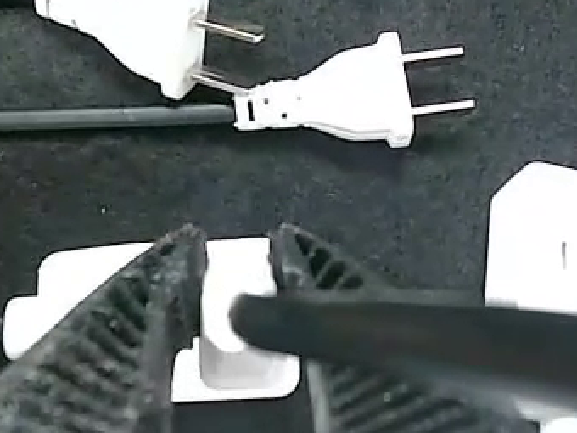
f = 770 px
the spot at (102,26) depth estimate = 17 cm
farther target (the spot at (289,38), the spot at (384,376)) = The spot at (289,38)
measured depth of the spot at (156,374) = 10 cm
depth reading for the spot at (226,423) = 16 cm
